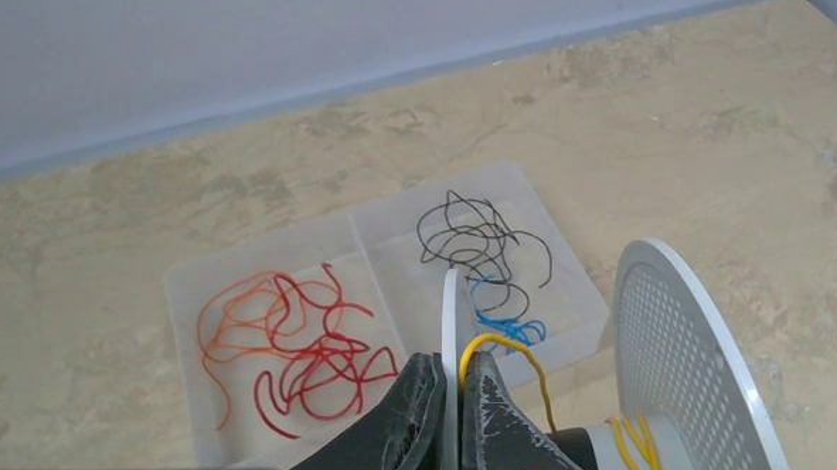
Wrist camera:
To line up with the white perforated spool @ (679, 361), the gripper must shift right.
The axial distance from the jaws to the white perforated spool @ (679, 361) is 1 centimetre.
